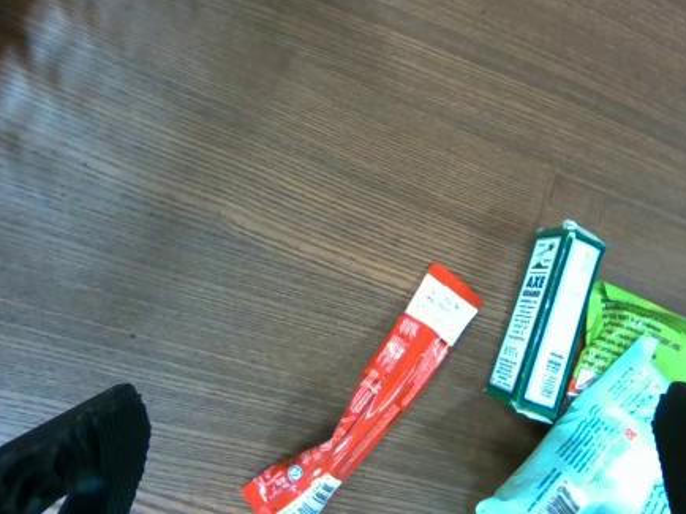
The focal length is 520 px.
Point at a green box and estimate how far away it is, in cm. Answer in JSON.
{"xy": [535, 364], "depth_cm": 24.9}
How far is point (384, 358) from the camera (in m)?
0.256
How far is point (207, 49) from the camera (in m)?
0.258
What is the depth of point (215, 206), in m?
0.251
